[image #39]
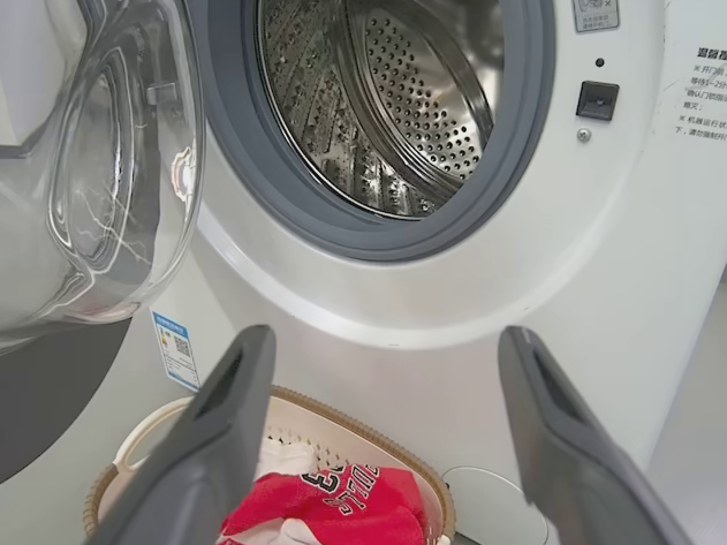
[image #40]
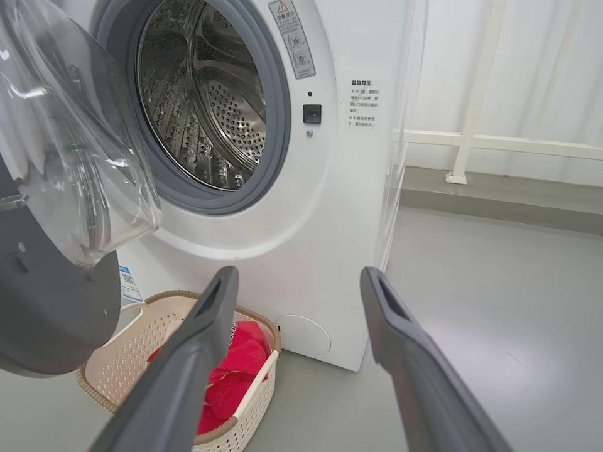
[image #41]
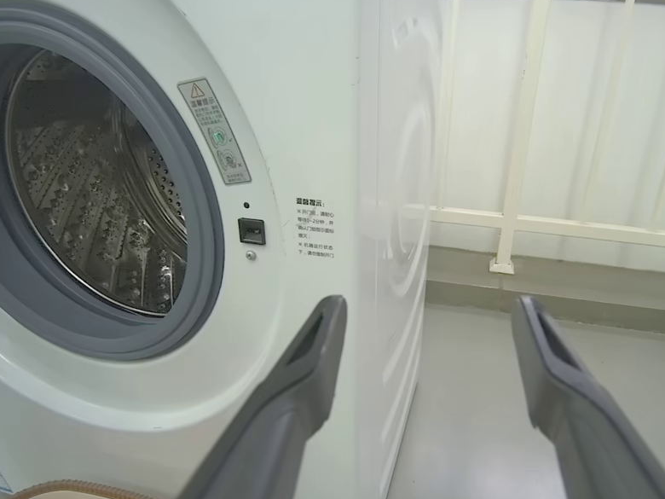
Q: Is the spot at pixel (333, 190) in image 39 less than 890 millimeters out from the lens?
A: yes
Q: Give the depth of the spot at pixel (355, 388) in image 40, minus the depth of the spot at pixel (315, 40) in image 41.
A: 286 millimeters
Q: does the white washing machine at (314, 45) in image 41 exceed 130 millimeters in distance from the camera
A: yes
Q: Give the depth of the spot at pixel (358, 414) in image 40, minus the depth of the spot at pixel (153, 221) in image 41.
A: -369 millimeters
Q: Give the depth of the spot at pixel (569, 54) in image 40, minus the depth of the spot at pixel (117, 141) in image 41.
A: 186 millimeters
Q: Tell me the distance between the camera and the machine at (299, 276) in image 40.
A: 535 millimeters
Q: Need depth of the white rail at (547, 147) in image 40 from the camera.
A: 1194 millimeters
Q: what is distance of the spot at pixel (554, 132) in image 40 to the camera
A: 1195 millimeters
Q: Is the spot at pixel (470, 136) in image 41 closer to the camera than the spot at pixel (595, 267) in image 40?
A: no
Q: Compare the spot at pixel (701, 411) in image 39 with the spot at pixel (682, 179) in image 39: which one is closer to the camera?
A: the spot at pixel (682, 179) in image 39
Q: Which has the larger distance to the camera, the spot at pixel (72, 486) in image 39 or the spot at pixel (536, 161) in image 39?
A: the spot at pixel (72, 486) in image 39
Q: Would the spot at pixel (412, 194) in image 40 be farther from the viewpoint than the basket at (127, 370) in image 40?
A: yes
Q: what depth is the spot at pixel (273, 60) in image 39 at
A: 635 millimeters
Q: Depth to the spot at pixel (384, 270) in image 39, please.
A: 557 millimeters
